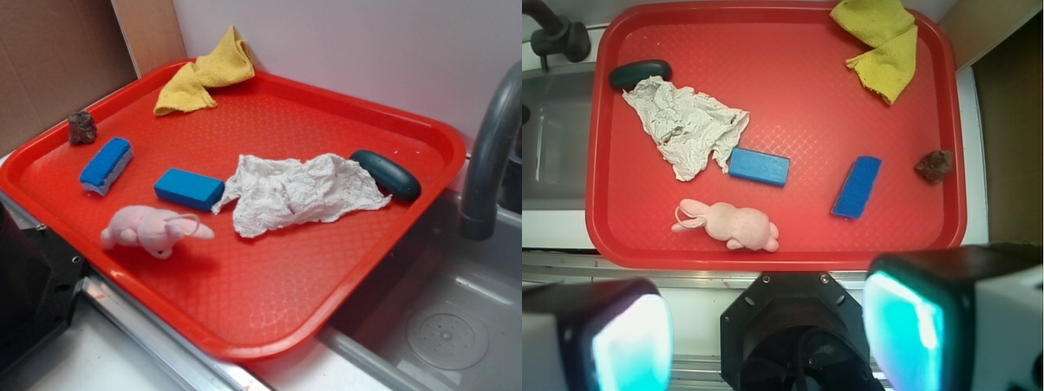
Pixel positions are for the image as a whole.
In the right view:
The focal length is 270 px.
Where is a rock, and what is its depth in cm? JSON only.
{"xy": [934, 166], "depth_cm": 27.3}
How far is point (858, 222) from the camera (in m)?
0.293
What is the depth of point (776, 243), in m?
0.276
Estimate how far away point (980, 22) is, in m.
0.246
